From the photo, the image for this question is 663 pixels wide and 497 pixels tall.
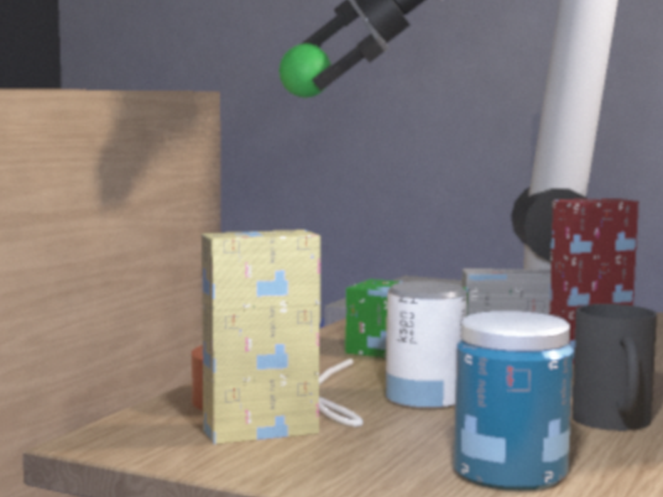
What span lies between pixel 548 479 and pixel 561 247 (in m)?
0.429

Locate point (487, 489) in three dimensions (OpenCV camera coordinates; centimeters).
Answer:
(11.6, 17.9, 81.8)

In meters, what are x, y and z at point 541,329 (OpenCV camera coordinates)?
(0.153, 0.059, 0.806)

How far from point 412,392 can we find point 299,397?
12.9cm

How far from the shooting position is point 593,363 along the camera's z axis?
964 mm

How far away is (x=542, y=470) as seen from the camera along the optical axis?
81.0 cm

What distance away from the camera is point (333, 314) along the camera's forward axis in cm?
243.8

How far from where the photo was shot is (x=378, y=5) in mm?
1341

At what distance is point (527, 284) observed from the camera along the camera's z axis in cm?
125.1

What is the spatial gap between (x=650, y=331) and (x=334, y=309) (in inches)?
59.09

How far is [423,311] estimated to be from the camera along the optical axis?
100.5cm

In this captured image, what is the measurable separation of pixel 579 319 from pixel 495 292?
277 mm

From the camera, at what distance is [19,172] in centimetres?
136.9

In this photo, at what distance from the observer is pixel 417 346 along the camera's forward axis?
101.1 cm
